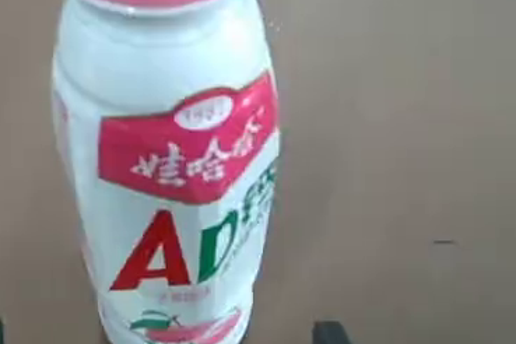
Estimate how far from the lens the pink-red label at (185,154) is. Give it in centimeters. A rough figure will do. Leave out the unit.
12
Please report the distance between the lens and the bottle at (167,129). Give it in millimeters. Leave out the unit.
115
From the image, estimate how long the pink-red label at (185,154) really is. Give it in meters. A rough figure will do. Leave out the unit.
0.05
